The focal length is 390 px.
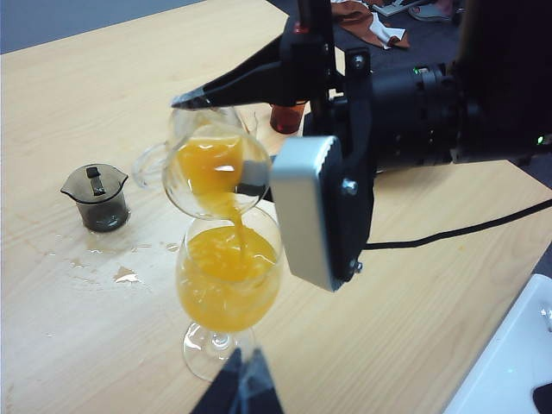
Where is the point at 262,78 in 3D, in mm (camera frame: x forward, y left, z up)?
(205, 11, 68)

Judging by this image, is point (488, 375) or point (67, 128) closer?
point (488, 375)

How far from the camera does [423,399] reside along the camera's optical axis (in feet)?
1.35

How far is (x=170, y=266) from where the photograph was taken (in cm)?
45.8

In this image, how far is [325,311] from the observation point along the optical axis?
45.4 cm

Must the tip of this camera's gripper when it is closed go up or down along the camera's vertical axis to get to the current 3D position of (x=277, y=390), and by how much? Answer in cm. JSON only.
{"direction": "down", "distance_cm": 14.5}

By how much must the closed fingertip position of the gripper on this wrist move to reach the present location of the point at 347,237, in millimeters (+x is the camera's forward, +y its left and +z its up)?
(71, -36, 25)

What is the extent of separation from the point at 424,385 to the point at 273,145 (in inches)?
15.12

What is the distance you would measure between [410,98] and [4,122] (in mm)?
578

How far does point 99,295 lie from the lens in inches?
16.68

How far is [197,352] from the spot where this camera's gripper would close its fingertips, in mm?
336

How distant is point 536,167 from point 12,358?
7.194ft

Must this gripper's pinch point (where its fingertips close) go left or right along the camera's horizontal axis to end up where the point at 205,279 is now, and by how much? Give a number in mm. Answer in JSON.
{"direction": "left", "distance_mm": 43}

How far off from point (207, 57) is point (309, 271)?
0.65 metres

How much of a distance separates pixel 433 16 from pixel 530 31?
123.93 inches

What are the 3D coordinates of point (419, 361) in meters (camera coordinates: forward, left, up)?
(0.436, -0.151, -0.170)

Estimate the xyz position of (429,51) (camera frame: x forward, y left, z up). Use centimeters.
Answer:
(256.0, -95.3, 102.0)

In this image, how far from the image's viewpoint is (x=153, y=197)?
515 mm

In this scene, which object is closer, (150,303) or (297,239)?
(297,239)

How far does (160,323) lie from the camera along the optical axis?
416 mm

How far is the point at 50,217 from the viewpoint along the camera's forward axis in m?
0.47

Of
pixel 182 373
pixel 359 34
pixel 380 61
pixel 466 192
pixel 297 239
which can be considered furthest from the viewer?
pixel 359 34

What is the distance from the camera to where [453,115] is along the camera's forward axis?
0.689 feet

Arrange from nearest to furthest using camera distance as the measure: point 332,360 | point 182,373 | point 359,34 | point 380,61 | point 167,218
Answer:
point 182,373 → point 332,360 → point 167,218 → point 380,61 → point 359,34

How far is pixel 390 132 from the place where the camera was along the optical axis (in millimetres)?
212

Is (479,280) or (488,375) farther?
(479,280)

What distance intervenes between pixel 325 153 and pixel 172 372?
329 mm
